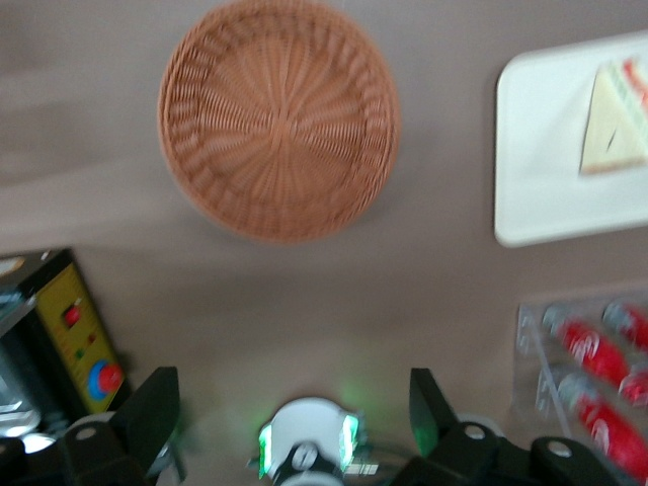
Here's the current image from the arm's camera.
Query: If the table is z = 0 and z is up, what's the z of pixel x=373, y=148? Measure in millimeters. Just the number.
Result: 34
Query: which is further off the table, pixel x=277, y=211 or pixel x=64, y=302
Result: pixel x=64, y=302
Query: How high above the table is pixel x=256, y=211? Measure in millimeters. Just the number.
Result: 25
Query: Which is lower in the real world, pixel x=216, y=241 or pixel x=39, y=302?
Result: pixel x=216, y=241
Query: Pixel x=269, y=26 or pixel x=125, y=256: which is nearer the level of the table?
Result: pixel x=125, y=256
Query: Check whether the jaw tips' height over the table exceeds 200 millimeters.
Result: yes
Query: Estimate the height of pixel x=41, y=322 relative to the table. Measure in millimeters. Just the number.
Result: 119
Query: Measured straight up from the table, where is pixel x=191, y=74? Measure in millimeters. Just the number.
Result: 37
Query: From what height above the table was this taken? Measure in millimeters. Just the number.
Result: 552
